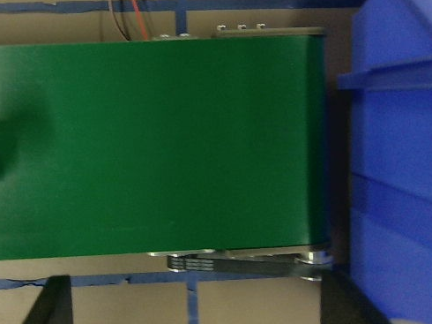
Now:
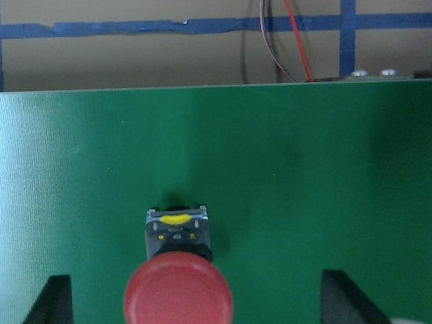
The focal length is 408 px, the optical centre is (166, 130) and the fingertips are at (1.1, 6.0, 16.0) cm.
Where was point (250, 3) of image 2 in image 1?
out of view
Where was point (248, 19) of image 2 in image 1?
[103, 2]
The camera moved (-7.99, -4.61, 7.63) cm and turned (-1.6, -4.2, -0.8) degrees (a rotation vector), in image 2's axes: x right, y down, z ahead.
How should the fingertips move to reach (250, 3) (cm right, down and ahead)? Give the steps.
Match in image 1: out of view, so can't triangulate
Depth: about 26.8 cm
Right of the camera = (x - centre x) * depth / focal length = (250 - 166) * 26.8 / 408 = 5.5 cm
Down from the camera = (y - centre y) * depth / focal length = (3 - 130) * 26.8 / 408 = -8.3 cm
Offset = (right, down, depth) - fingertips = (5.5, -8.3, 26.8) - (1.1, 6.0, 16.0) = (4.4, -14.3, 10.8) cm
If I closed now, would that point be between the fingertips? no
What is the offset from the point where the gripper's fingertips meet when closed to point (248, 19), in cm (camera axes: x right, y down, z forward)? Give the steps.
Match in image 1: (103, 2)
Lens distortion: small
With the camera's turn undone = (103, 2) rotated by (1.6, 4.2, 0.8) degrees = (135, -10)
Disparity in x = 135 - 248 = -113 px
Pixels from centre = 135 - 166 = -31 px
Depth = (focal length * move right - pixels from centre * move ahead) / disparity = (408 * (-7.99) - (-31) * 7.63) / (-113) = (-3259.92 - (-236.53)) / (-113) = -3023.39 / (-113) = 26.8 cm
Right of the camera = (x - centre x) * depth / focal length = (248 - 166) * 26.8 / 408 = 5.4 cm
Down from the camera = (y - centre y) * depth / focal length = (19 - 130) * 26.8 / 408 = -7.3 cm
Offset = (right, down, depth) - fingertips = (5.4, -7.3, 26.8) - (1.1, 6.0, 16.0) = (4.3, -13.3, 10.8) cm
If I closed now, would that point be between the fingertips? no
